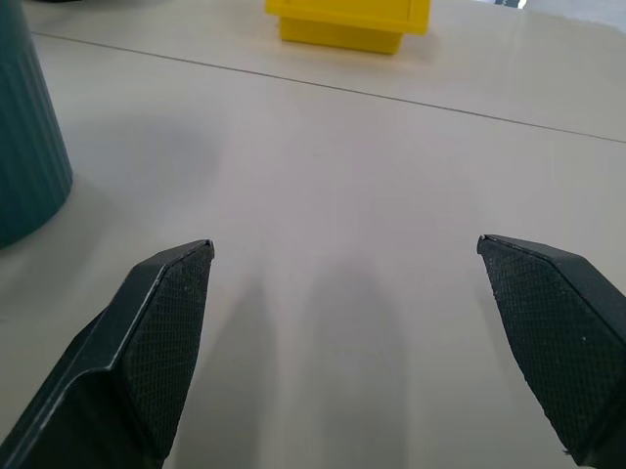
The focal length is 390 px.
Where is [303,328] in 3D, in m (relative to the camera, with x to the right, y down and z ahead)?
(-0.001, 0.029, 0.119)

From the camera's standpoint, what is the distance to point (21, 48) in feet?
0.36

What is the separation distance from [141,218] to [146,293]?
0.08 meters

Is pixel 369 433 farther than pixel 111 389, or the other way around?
pixel 369 433

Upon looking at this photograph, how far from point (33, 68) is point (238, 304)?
3.79 inches

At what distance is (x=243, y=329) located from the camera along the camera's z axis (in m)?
0.12

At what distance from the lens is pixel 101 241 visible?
0.432 feet

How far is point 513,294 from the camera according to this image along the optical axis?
0.09 meters

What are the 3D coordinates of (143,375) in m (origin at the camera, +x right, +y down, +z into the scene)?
(-0.027, 0.023, 0.062)

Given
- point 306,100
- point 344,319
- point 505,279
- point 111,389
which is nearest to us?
point 111,389

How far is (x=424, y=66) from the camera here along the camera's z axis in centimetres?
29.3

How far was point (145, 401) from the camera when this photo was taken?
0.06m

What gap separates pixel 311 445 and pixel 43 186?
0.387 feet

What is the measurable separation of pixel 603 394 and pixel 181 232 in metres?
0.12

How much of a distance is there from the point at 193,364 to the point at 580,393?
0.07 meters

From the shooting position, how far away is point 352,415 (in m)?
0.10

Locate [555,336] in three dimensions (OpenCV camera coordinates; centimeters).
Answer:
(4.5, 1.9, 7.0)

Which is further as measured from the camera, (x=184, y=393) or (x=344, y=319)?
(x=344, y=319)

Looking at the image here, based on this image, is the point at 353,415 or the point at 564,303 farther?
the point at 353,415

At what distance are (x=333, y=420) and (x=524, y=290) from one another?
5.8 cm

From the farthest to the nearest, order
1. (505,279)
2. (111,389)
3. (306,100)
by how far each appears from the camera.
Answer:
(306,100) > (505,279) > (111,389)

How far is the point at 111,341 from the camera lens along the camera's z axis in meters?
0.06

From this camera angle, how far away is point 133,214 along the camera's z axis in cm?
14.2
